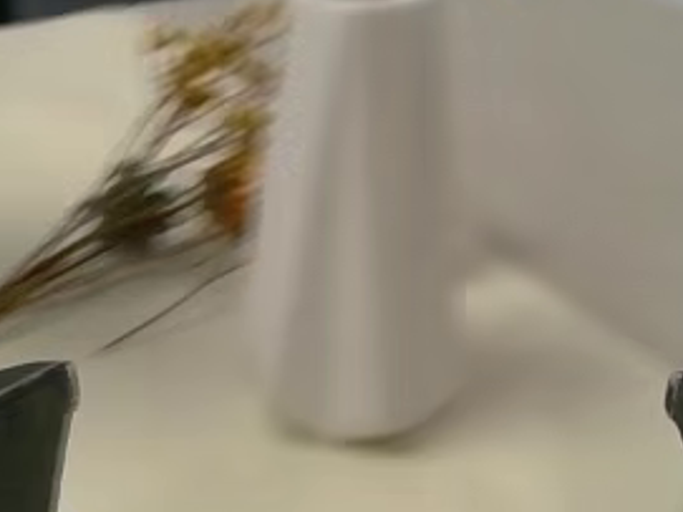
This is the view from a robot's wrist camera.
> How far from the camera would you say the spot at x=517, y=510 is? Use a full sentence.
The distance between the lens and the spot at x=517, y=510 is 33.1 centimetres.
> Between the spot at x=399, y=84 and the spot at x=187, y=192, which is further from where the shot was taken? Use a full sentence.
Of the spot at x=187, y=192 and the spot at x=399, y=84, the one with the larger depth is the spot at x=187, y=192.
> is the spot at x=8, y=303 nearer to camera compared to the spot at x=336, y=462
no
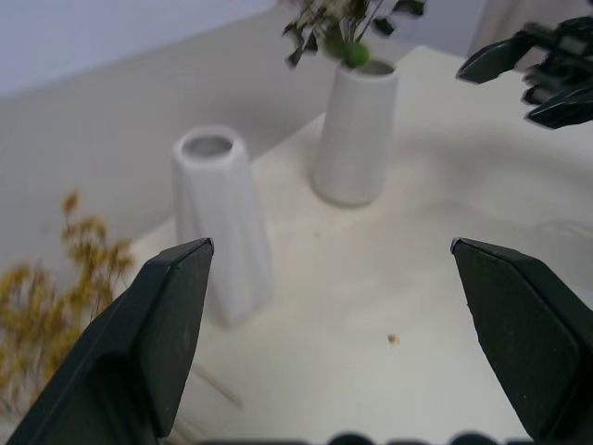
> How far from the camera would you say the spot at x=90, y=336 is? Use a full sentence.
The distance between the lens and the spot at x=90, y=336 is 6.1 centimetres.
> Between the spot at x=157, y=297 and the spot at x=339, y=107, which is further from where the shot was taken? Use a full sentence.
Of the spot at x=339, y=107 and the spot at x=157, y=297, the one with the larger depth is the spot at x=339, y=107.
> is the spot at x=354, y=278 nearer to camera compared to the spot at x=570, y=292
no
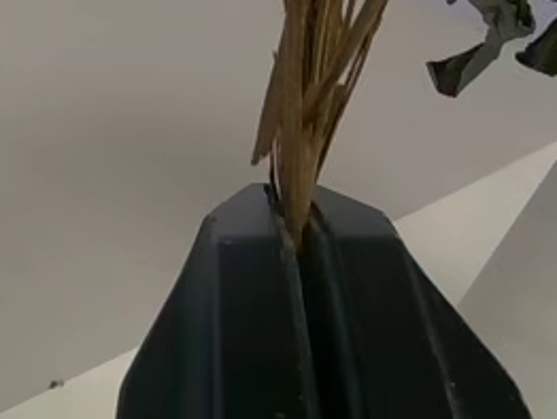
> How far from the camera would you say the spot at x=458, y=339 is? Use a full sentence.
The distance between the lens and the spot at x=458, y=339 is 7.3 centimetres.
> Between the spot at x=456, y=320 and the spot at x=549, y=262, which is further from where the shot was taken? Use a full sentence.
Of the spot at x=549, y=262 and the spot at x=456, y=320, the one with the larger depth is the spot at x=549, y=262.
